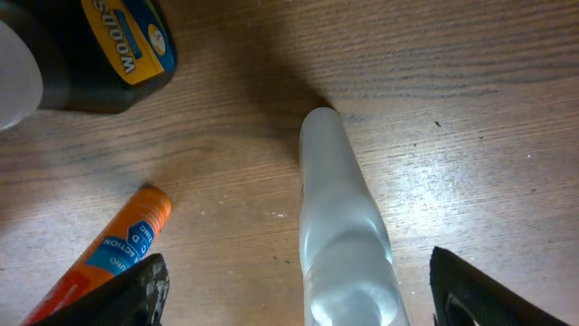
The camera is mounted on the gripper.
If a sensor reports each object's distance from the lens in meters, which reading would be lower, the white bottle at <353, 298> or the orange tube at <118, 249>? the white bottle
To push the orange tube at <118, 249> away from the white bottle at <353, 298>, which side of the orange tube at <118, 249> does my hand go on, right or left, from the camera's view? right
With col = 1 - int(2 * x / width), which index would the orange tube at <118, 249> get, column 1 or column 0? column 1
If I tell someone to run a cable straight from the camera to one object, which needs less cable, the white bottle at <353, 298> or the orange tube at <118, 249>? the white bottle
